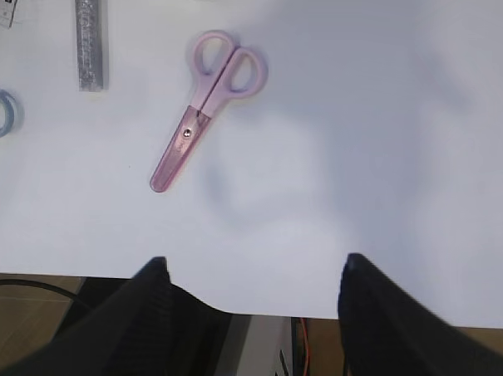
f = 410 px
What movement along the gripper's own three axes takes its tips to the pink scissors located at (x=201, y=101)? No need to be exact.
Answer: Left by 32 millimetres; up by 6 millimetres; forward by 184 millimetres.
